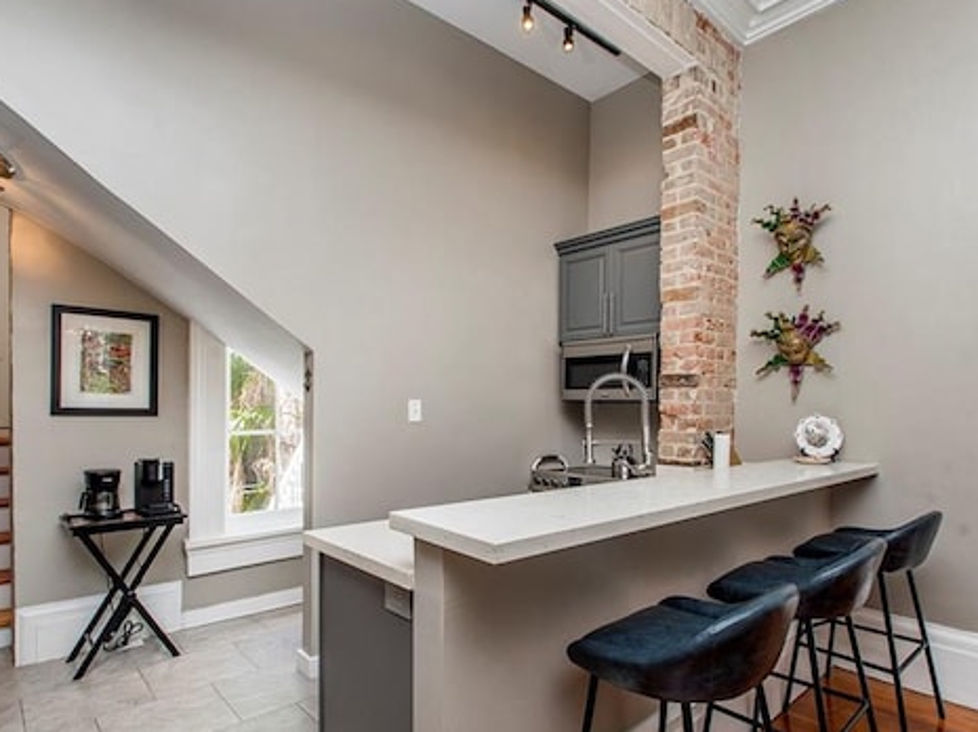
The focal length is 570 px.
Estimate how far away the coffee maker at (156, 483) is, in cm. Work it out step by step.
Edges: (156, 458), (156, 514)
Physical size ≈ 29.7 cm
Apparent size = 514 − 458 = 56 px
Depth = focal length × physical size / apparent size = 570 × 29.7 / 56 = 302.3 cm
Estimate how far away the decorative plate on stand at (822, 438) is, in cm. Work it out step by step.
Edges: (794, 438), (844, 438)
Physical size ≈ 24.3 cm
Apparent size = 844 − 794 = 50 px
Depth = focal length × physical size / apparent size = 570 × 24.3 / 50 = 277.0 cm
